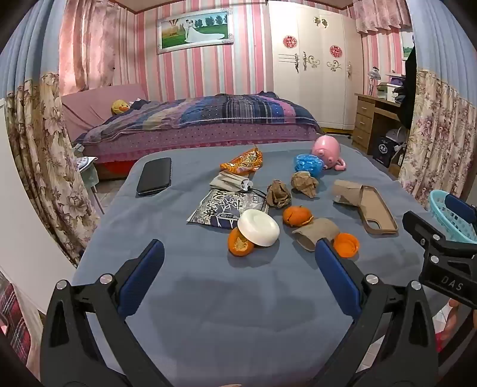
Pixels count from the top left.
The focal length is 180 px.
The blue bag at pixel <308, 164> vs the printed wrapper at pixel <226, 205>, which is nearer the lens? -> printed wrapper
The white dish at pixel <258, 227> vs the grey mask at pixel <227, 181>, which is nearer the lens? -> white dish
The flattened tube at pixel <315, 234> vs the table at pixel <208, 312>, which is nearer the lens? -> table
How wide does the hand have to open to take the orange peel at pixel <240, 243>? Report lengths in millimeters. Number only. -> 36
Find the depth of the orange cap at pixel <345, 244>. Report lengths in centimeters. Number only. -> 22.8
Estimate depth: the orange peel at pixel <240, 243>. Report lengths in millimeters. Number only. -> 229
